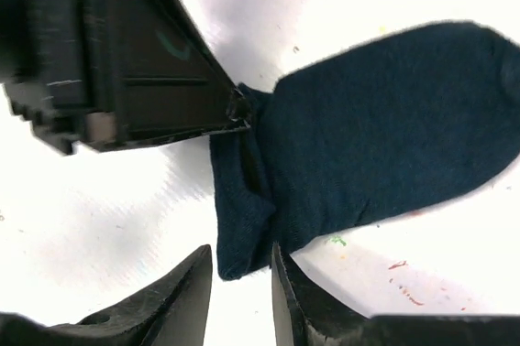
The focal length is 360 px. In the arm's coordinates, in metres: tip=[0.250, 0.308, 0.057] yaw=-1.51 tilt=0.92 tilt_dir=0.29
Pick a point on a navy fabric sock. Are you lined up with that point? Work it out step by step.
Navy fabric sock: pixel (393, 126)
Spot straight below the gripper: (266, 247)
Error right in the picture ≈ 0.063 m
Error up in the picture ≈ 0.059 m
Picture right, in the arm's axes = (cos(yaw), sin(yaw)) = (cos(-1.51), sin(-1.51)) = (0.061, -0.998)
Picture up, in the arm's axes = (-sin(yaw), cos(yaw)) = (0.998, 0.061)
Move = error right * picture right + error up * picture up = 0.063 * (0.061, -0.998) + 0.059 * (0.998, 0.061) = (0.063, -0.059) m
Target = tip + move = (0.250, 0.308) + (0.063, -0.059) = (0.313, 0.249) m
Length of the move = sqrt(0.063^2 + (-0.059)^2) = 0.086 m
Lined up (within 0.02 m)? 0.086 >= 0.02, so no
